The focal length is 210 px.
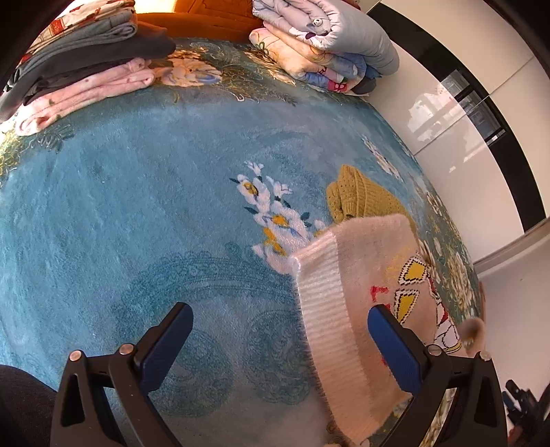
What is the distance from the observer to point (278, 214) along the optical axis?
1.002 feet

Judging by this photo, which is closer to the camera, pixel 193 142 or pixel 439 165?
pixel 193 142

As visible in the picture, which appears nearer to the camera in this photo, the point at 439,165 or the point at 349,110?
the point at 349,110

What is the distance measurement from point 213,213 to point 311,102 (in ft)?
1.850

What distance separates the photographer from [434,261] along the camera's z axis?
1.759 ft

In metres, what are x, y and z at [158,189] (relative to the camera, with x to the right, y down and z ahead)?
(-0.148, -0.064, 0.226)

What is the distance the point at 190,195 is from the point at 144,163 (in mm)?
85

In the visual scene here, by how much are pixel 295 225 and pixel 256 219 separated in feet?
0.200

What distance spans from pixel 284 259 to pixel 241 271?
63 mm

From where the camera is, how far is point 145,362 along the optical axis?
0.061 metres

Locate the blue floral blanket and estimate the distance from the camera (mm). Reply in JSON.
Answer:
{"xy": [138, 206], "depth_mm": 205}

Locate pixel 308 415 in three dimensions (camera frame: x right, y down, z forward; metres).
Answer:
(0.037, 0.209, 0.189)

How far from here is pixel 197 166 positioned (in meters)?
0.271

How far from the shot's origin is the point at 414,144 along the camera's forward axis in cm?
112.2

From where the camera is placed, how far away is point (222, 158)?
30.0cm

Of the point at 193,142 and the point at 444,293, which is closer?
the point at 193,142

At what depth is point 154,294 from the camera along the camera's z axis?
0.588 ft

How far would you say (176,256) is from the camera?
0.208 m
